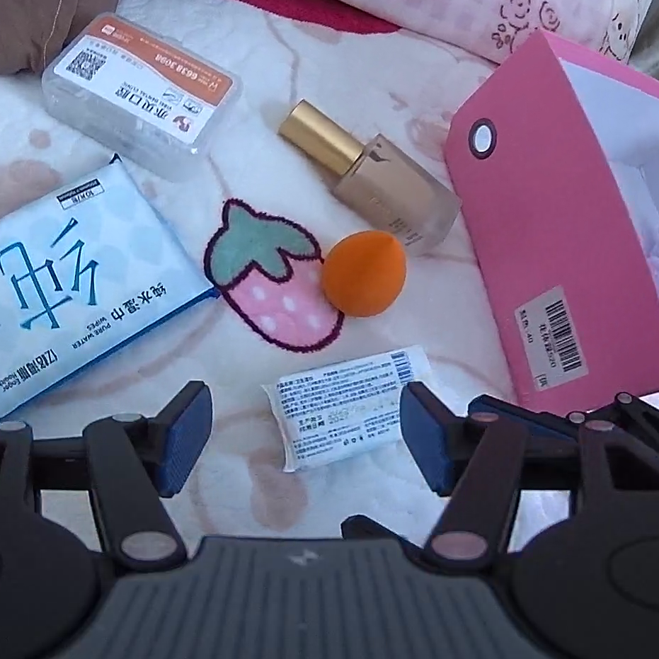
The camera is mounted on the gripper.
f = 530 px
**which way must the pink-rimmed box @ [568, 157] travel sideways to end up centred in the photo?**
Left.

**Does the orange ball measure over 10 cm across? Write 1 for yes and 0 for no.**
0

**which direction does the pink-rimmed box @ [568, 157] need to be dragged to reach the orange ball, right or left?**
Left.

